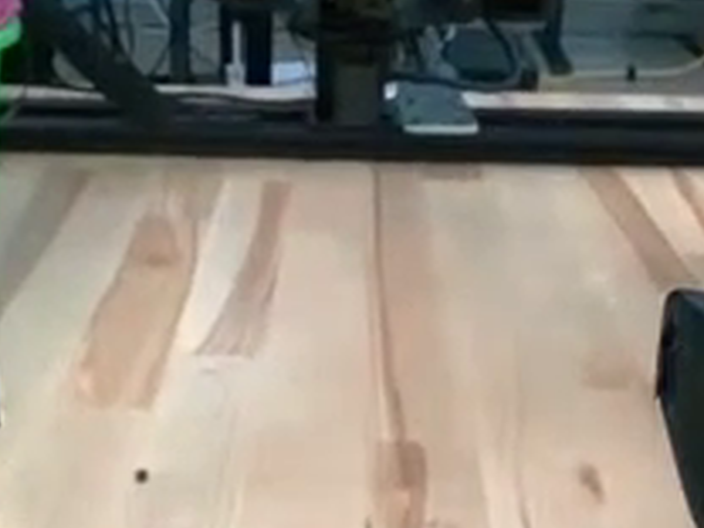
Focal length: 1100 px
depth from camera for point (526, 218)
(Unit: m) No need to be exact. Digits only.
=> 0.68
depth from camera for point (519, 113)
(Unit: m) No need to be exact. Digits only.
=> 0.82
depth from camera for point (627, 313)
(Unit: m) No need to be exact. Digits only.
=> 0.56
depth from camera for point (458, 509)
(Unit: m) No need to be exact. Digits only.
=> 0.41
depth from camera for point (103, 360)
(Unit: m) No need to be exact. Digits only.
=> 0.50
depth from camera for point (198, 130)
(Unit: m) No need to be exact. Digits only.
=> 0.76
